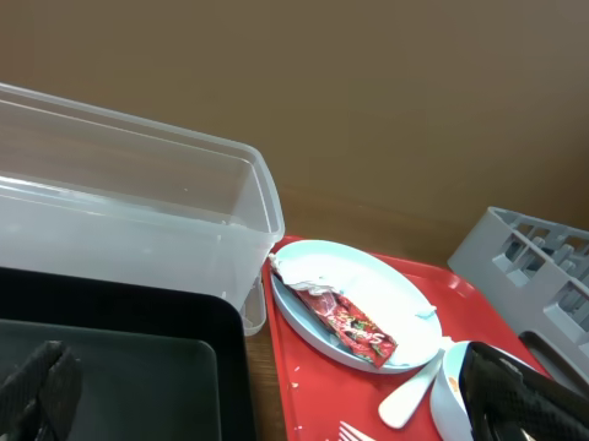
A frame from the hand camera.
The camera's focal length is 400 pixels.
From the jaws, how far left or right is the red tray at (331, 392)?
4.9 cm to the right.

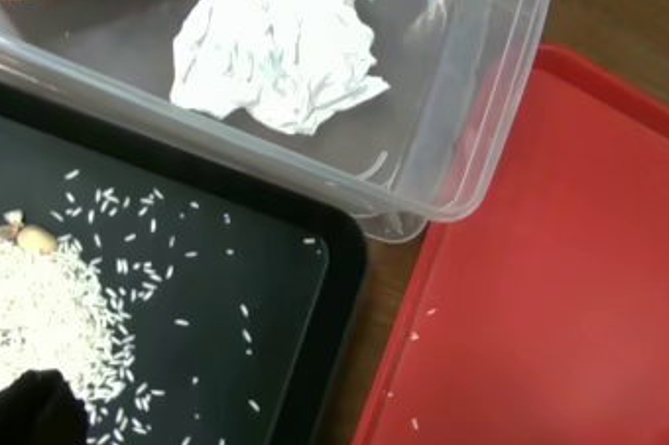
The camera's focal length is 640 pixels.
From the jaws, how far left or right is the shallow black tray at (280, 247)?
5.9 cm to the left.

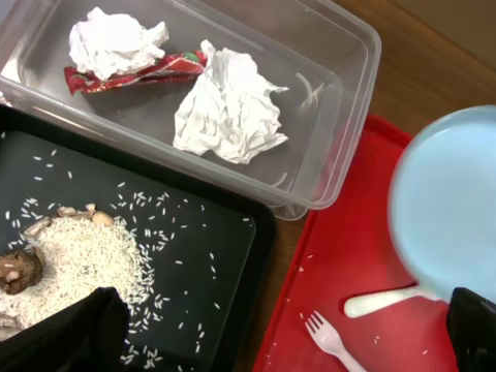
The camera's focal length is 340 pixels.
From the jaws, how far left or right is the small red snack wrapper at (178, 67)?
10.6 cm to the left.

